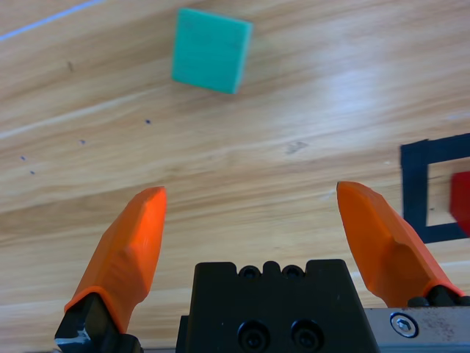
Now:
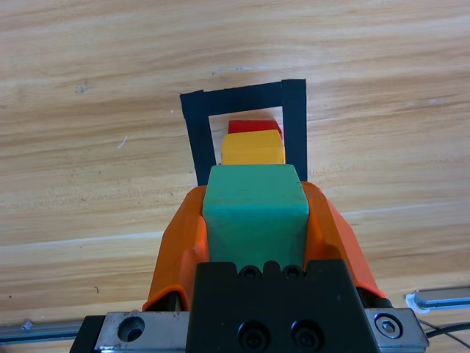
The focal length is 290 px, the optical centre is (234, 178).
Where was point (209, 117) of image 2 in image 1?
[429, 165]
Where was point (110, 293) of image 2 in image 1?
hidden
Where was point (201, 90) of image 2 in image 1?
[426, 139]
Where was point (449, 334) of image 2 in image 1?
out of view
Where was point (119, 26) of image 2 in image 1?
[343, 86]
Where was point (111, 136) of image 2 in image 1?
[317, 190]
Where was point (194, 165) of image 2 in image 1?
[403, 211]
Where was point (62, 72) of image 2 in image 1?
[274, 136]
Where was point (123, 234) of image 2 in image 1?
hidden
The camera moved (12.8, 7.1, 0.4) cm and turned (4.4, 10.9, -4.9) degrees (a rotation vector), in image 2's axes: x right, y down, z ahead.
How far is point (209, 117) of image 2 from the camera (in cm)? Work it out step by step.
In image 1: (429, 165)
Lens distortion: small
Without the rotation = (429, 165) rotated by (-4.4, -10.9, 4.9) degrees = (357, 200)
Disparity in x = 357 - 209 = 148 px
Pixels from centre = 357 - 234 = 123 px
Depth = (focal length · move right - pixels from centre · move ahead) / disparity = (290 · 12.8 - 123 · 0.4) / 148 = (3712 - 49.2) / 148 = 3662.8 / 148 = 24.7 cm
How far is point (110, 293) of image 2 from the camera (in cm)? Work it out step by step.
In image 1: hidden, so can't triangulate
Depth ≈ 32.9 cm
